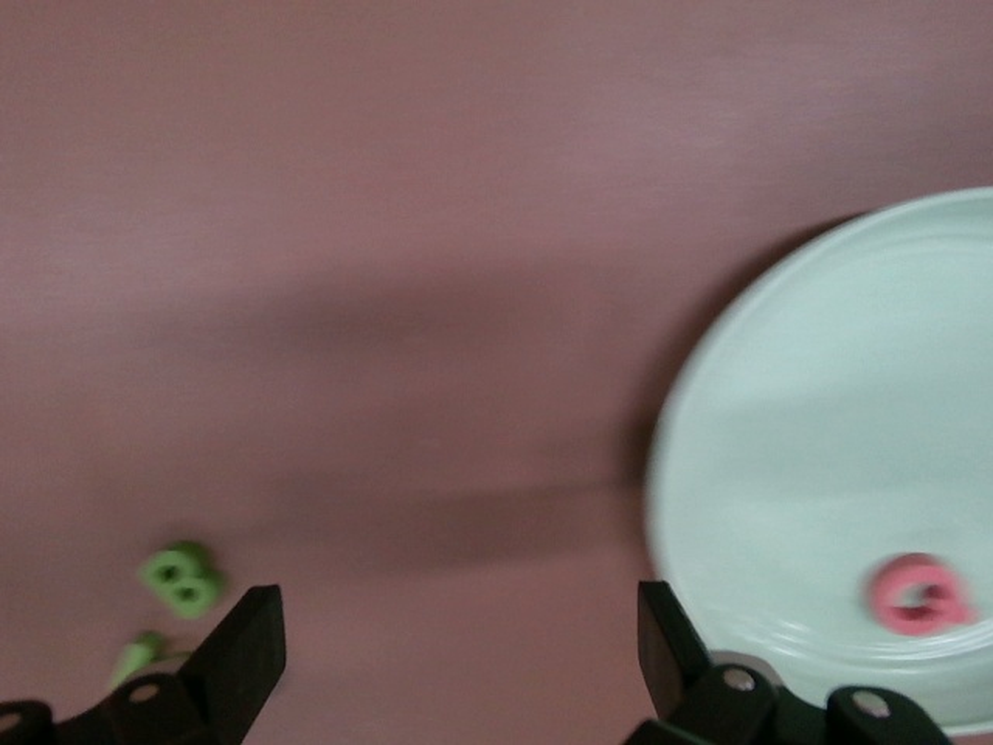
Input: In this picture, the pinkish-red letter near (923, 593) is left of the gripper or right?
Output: Right.
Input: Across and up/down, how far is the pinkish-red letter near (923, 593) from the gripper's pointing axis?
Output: Right by 17.6 centimetres and down by 3.3 centimetres.
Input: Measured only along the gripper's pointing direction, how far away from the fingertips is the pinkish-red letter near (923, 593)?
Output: 6.2 centimetres.
